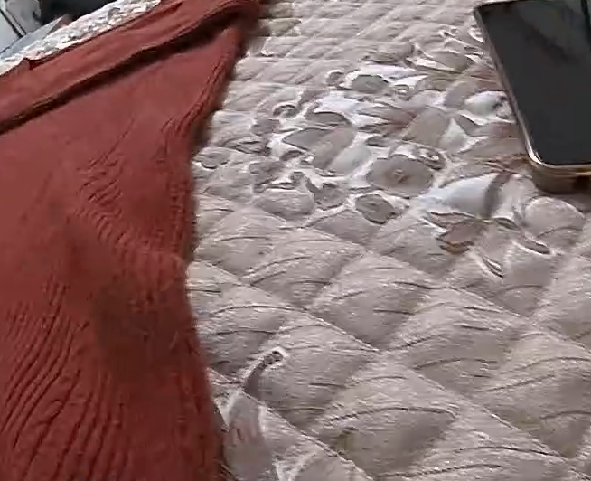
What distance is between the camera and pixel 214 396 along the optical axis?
14.6 centimetres

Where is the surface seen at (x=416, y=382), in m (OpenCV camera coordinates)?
(0.030, 0.033, 0.131)

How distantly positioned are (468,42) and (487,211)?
139 mm

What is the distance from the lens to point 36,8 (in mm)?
3394

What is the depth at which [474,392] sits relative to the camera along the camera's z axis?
12.4cm

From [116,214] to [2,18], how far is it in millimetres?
3535

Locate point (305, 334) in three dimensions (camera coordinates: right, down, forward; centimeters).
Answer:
(0.3, 2.6, 15.4)

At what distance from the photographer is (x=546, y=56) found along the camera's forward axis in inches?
8.60

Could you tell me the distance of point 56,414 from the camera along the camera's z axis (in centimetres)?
14.7

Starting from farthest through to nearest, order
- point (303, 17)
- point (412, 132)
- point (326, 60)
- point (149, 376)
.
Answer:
point (303, 17) → point (326, 60) → point (412, 132) → point (149, 376)

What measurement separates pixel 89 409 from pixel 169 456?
1.34 inches

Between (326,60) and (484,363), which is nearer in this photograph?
(484,363)

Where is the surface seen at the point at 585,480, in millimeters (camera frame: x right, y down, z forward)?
(65, 45, 100)

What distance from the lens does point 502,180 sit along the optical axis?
0.595 ft

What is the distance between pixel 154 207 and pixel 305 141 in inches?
2.73

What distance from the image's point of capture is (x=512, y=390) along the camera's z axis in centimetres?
12.2

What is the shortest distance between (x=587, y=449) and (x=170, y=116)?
0.812 ft

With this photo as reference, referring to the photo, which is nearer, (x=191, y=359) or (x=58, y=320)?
(x=191, y=359)

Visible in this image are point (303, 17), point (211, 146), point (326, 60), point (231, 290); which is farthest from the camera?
point (303, 17)

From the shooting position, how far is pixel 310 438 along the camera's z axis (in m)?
0.13

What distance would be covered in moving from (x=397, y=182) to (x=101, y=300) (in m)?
0.11

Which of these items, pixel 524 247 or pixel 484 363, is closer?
pixel 484 363

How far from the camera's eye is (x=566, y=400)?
115 mm
